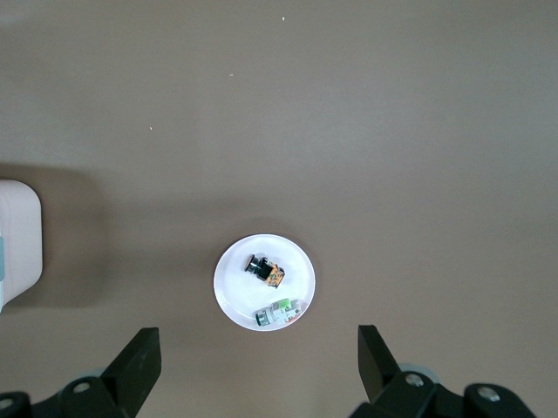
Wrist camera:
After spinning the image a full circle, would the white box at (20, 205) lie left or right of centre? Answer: Left.
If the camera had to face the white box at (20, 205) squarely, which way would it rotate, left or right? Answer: Left.
